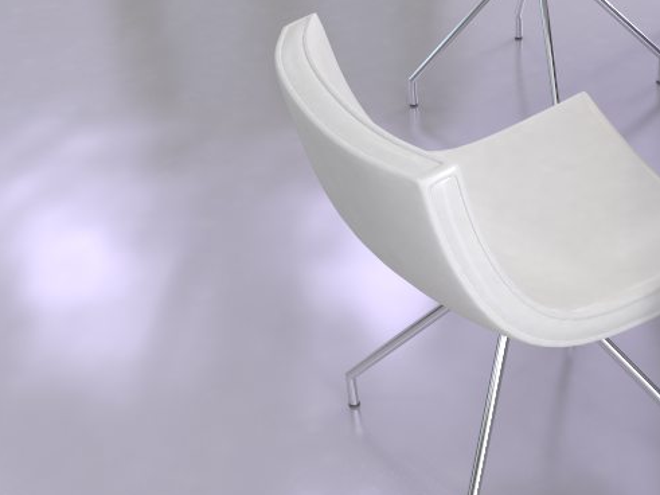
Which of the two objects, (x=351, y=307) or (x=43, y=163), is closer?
(x=351, y=307)

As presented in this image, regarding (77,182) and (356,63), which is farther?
(356,63)

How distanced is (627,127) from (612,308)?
1396 millimetres

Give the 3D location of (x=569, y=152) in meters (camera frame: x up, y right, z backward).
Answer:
(0.16, 0.41, -2.01)

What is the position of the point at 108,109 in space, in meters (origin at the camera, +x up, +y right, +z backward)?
(0.38, -0.61, -3.31)

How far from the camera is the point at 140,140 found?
3.16 metres

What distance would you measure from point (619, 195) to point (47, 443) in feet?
3.79

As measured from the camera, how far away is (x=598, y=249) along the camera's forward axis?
1820 mm

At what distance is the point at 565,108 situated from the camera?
2072 mm

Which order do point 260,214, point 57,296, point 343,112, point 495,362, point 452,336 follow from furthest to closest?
point 260,214
point 57,296
point 452,336
point 495,362
point 343,112

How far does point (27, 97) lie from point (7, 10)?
0.64 metres

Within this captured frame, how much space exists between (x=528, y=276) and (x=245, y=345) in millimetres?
836

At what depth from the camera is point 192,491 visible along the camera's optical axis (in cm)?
214

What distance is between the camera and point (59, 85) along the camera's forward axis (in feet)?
11.4

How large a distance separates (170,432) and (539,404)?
0.70 m

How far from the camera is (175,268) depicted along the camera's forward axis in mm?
2687

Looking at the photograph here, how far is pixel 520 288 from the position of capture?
1.72m

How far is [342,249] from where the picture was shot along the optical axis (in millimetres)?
2676

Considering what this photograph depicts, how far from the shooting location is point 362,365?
2.19 metres

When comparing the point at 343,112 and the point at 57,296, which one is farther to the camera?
the point at 57,296

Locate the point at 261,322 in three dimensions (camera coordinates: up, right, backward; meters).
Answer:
(-0.16, -0.14, -2.50)

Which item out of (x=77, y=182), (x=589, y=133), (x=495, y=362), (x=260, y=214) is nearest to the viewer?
(x=495, y=362)

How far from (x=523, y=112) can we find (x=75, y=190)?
1154 mm
